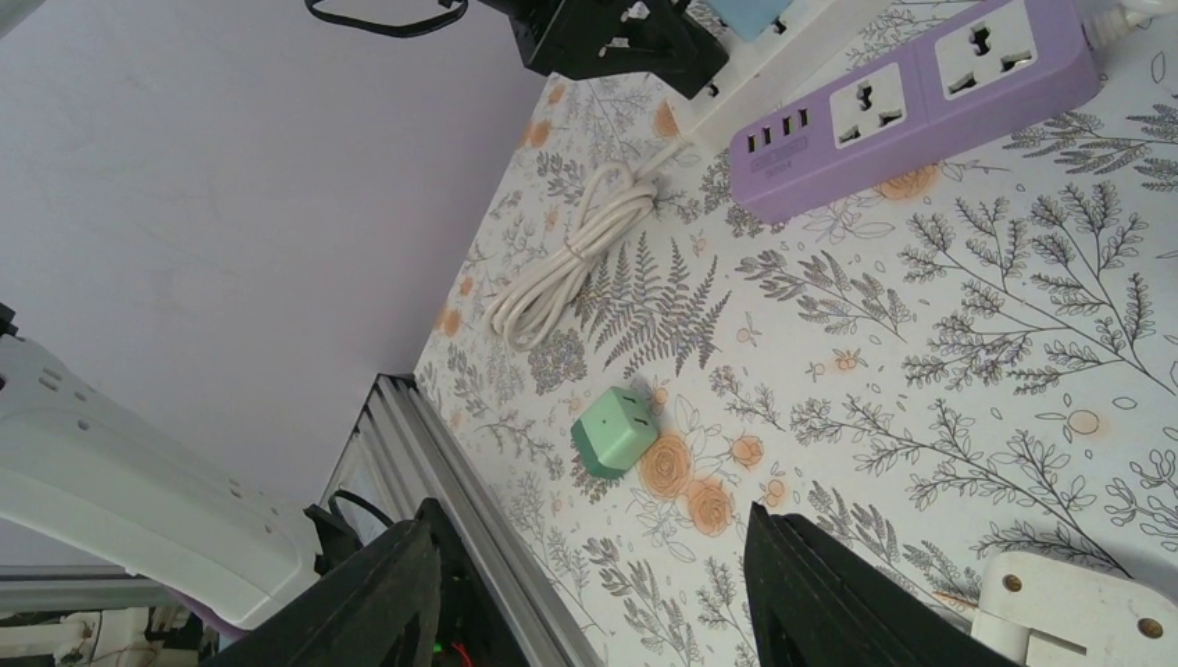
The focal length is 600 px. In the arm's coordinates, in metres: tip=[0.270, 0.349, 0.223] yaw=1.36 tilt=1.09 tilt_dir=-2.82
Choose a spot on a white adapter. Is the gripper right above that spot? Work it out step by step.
White adapter: pixel (1077, 612)
Spot straight below the gripper: (978, 586)
Offset right in the picture ≈ 0.027 m
Offset up in the picture ≈ -0.008 m
Picture right, in the arm's axes = (cos(yaw), sin(yaw)) = (cos(1.36), sin(1.36)) = (0.209, 0.978)
Picture up, in the arm's axes = (-sin(yaw), cos(yaw)) = (-0.978, 0.209)
Move = offset right · picture right + offset up · picture up = 0.027 · (0.209, 0.978) + (-0.008) · (-0.978, 0.209) = (0.013, 0.025) m
Target = tip + move = (0.270, 0.349) + (0.013, 0.025) = (0.283, 0.374) m
Distance to move = √(0.013² + 0.025²) = 0.028 m
Lined up (within 0.02 m)? 0.028 ≥ 0.02, so no
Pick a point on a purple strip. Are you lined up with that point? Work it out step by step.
Purple strip: pixel (903, 103)
Spot straight below the gripper: (978, 586)
Offset right in the picture ≈ 0.024 m (measured parallel to the ground, though from here the point appears left of the landing spot)
Offset up in the picture ≈ 0.204 m
Picture right, in the arm's axes = (cos(yaw), sin(yaw)) = (cos(1.36), sin(1.36)) = (0.209, 0.978)
Picture up, in the arm's axes = (-sin(yaw), cos(yaw)) = (-0.978, 0.209)
Move = offset right · picture right + offset up · picture up = 0.024 · (0.209, 0.978) + 0.204 · (-0.978, 0.209) = (-0.194, 0.066) m
Target = tip + move = (0.270, 0.349) + (-0.194, 0.066) = (0.076, 0.415) m
Distance to move = √((-0.194)² + 0.066²) = 0.205 m
Lined up (within 0.02 m)? 0.205 ≥ 0.02, so no
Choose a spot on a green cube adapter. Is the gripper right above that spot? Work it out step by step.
Green cube adapter: pixel (613, 431)
Spot straight below the gripper: (978, 586)
Offset right in the picture ≈ -0.173 m
Offset up in the picture ≈ 0.091 m
Picture right, in the arm's axes = (cos(yaw), sin(yaw)) = (cos(1.36), sin(1.36)) = (0.209, 0.978)
Picture up, in the arm's axes = (-sin(yaw), cos(yaw)) = (-0.978, 0.209)
Move = offset right · picture right + offset up · picture up = -0.173 · (0.209, 0.978) + 0.091 · (-0.978, 0.209) = (-0.125, -0.150) m
Target = tip + move = (0.270, 0.349) + (-0.125, -0.150) = (0.145, 0.199) m
Distance to move = √((-0.125)² + (-0.150)²) = 0.195 m
Lined up (within 0.02 m)? 0.195 ≥ 0.02, so no
